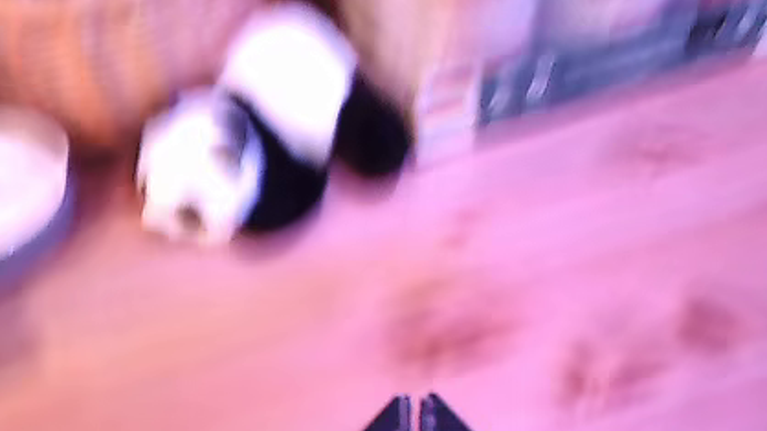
Q: width check, the toy panda at 237,158 vs 50 mm: is it wider
A: yes
Q: Actual length of the toy panda at 237,158, please.
A: 145 mm
